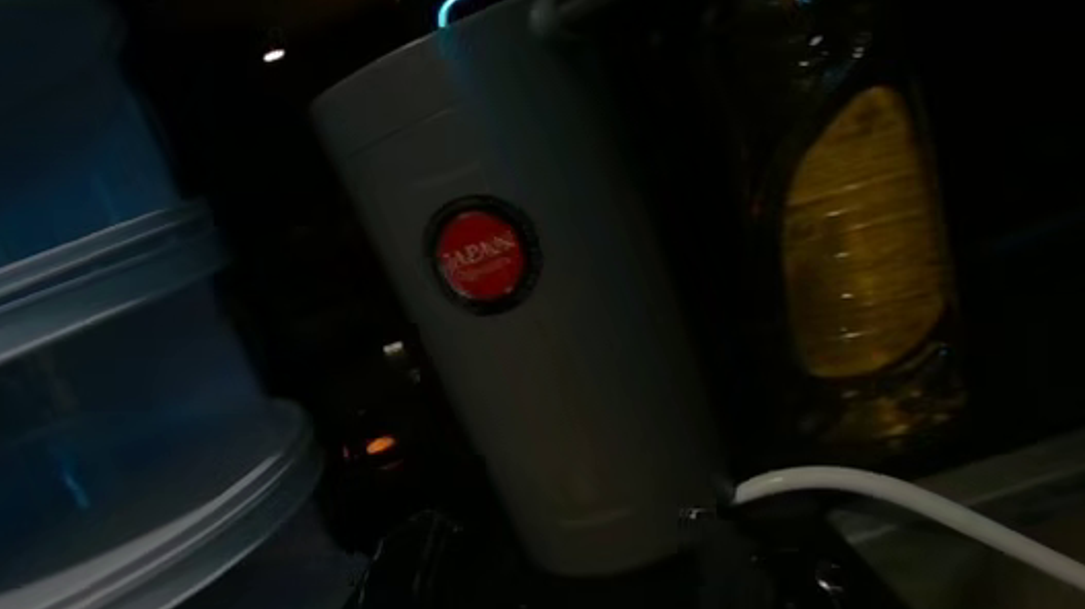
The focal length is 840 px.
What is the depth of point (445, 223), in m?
0.331
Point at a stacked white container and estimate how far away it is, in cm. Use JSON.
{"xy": [15, 463], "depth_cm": 41.6}
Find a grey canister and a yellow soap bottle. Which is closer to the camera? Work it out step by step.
Grey canister: at (528, 340), depth ≈ 34.4 cm
Yellow soap bottle: at (867, 237), depth ≈ 39.8 cm
Compare the depths: 34.4 < 39.8
Closer: grey canister
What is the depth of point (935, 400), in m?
0.412
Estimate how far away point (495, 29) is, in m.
0.306
